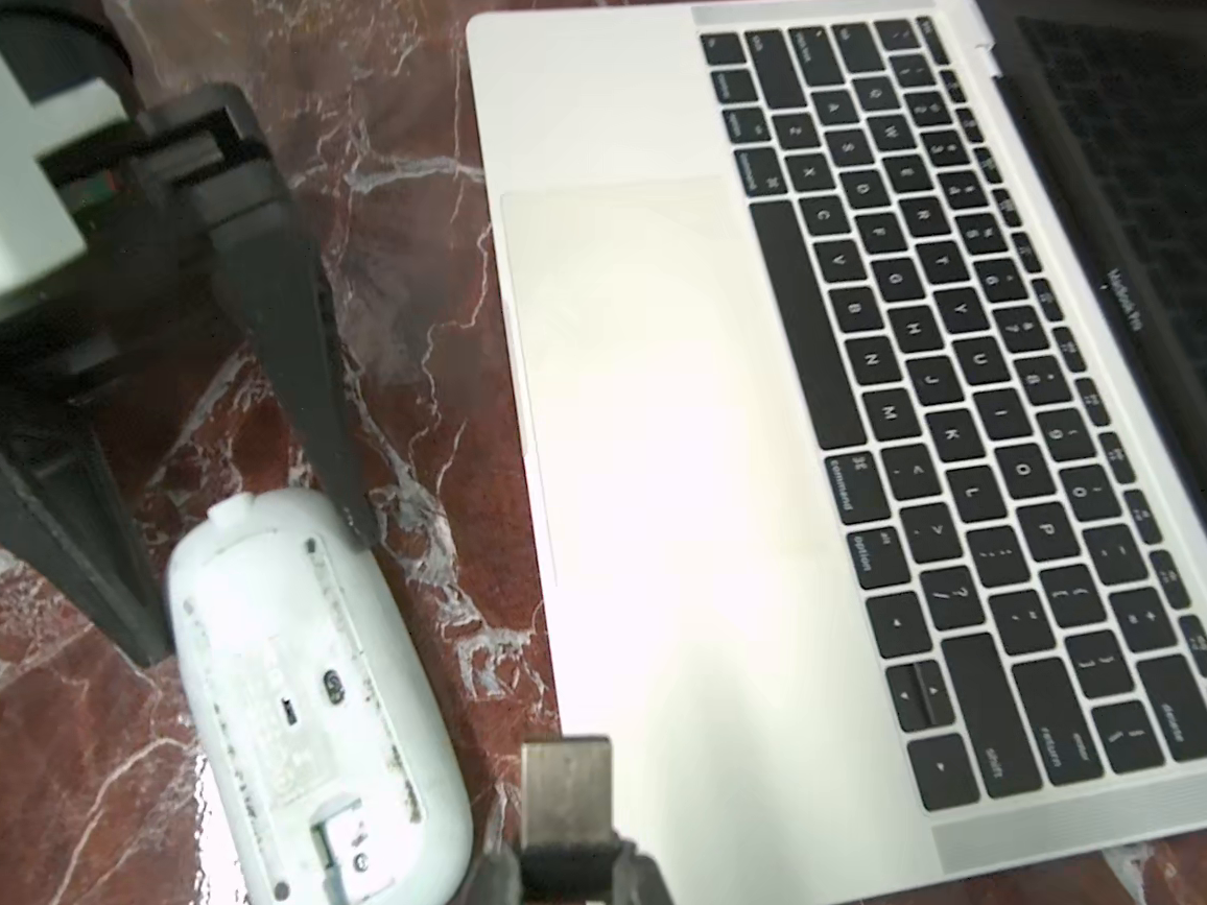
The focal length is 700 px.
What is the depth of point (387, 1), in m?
0.292
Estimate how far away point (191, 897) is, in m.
0.179
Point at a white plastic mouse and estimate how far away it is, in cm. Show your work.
Pixel: (304, 679)
Endpoints: (208, 756), (430, 689)
Apparent size = √((430 - 208)² + (756 - 689)²) = 232 px
Actual size ≈ 5.4 cm
Distance = focal length · actual size / apparent size = 700 · 5.4 / 232 = 16.3 cm
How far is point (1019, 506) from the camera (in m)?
0.219
